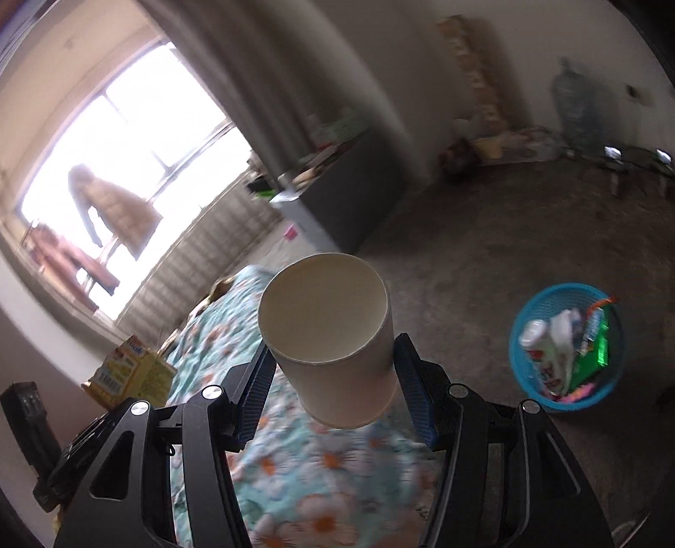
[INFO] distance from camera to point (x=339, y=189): 120.8 cm.
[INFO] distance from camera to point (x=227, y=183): 214.7 cm.
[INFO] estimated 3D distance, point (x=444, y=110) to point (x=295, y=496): 174.0 cm.
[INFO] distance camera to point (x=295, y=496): 16.3 cm.
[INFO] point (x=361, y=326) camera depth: 9.2 cm.
